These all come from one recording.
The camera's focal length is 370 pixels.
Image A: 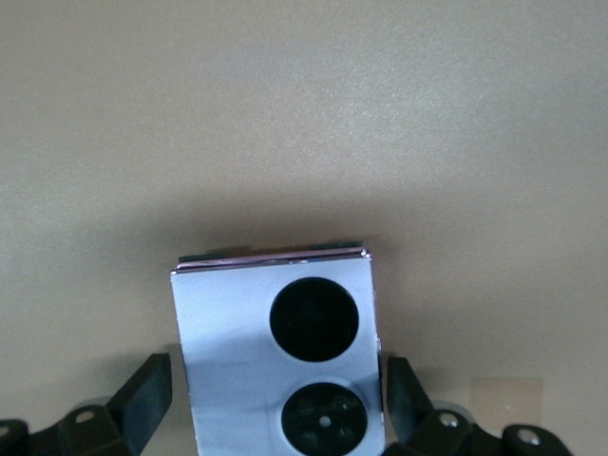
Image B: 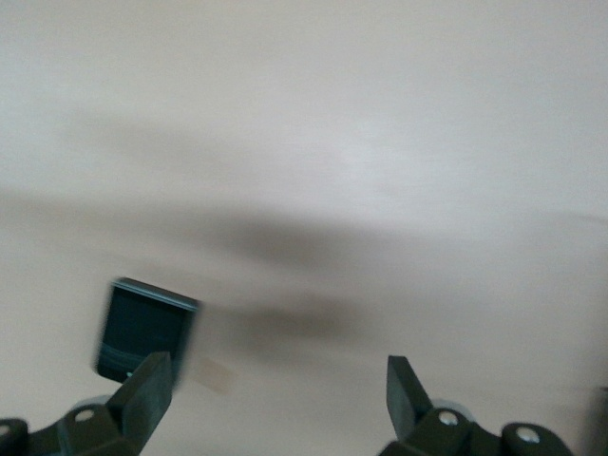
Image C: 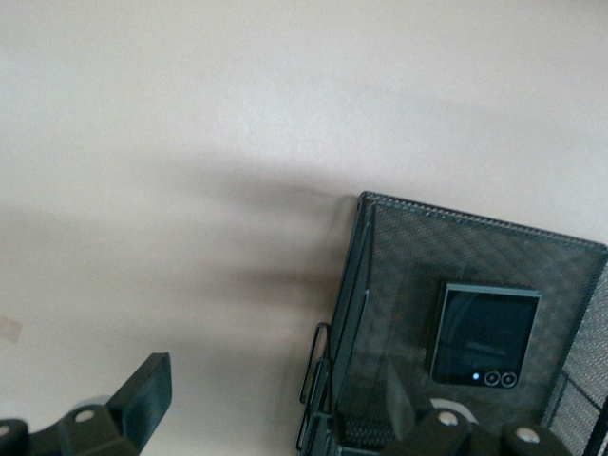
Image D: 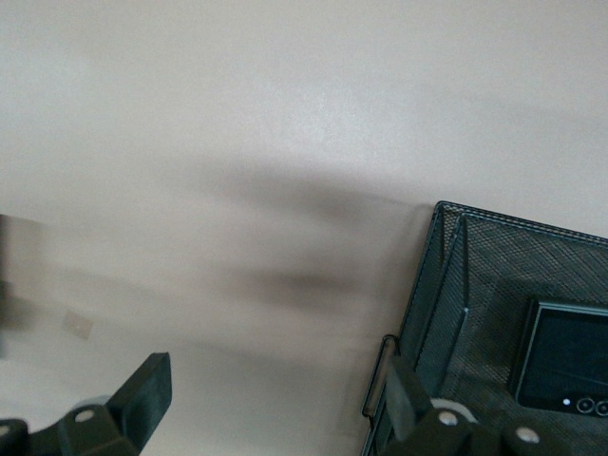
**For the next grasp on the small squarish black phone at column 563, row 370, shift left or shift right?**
Right for the small squarish black phone at column 563, row 370.

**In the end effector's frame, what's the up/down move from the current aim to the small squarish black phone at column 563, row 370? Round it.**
Around 5 cm down, I think.

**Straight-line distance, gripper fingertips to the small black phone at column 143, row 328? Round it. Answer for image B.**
Distance is 18 cm.

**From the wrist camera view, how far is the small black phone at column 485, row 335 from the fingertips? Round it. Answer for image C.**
Estimated at 19 cm.

